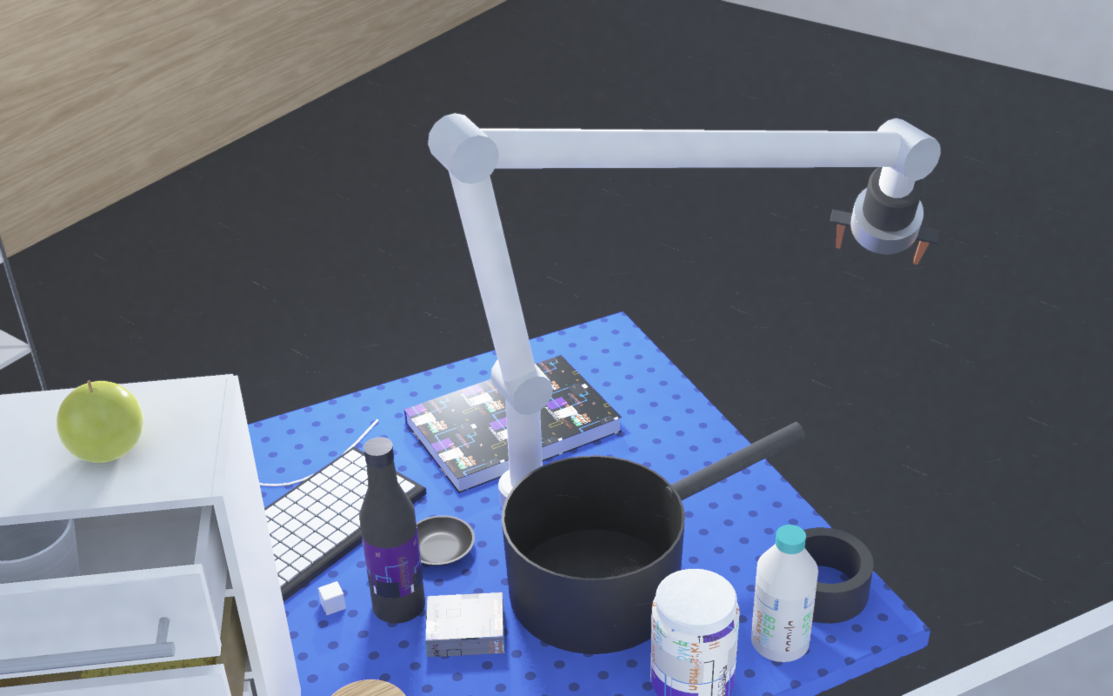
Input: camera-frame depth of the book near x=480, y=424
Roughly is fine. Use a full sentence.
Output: In camera coordinates, the book near x=480, y=424 has a depth of 1.8 m.
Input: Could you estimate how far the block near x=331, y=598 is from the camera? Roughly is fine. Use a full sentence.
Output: Relative to the camera, the block near x=331, y=598 sits at a depth of 1.5 m.
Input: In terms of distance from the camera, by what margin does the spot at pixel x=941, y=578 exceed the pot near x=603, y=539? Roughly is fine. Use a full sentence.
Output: The camera's distance to the spot at pixel x=941, y=578 is greater than its distance to the pot near x=603, y=539 by 0.9 m.
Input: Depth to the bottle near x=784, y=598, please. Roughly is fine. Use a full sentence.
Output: The z-distance from the camera to the bottle near x=784, y=598 is 1.4 m.
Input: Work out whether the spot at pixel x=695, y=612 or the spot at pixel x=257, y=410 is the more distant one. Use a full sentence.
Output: Between the spot at pixel x=257, y=410 and the spot at pixel x=695, y=612, the one that lies farther from the camera is the spot at pixel x=257, y=410.
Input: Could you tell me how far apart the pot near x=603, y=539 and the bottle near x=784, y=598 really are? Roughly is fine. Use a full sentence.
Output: The pot near x=603, y=539 and the bottle near x=784, y=598 are 0.3 m apart.
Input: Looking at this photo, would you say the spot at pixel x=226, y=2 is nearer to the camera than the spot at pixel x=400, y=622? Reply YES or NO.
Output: NO
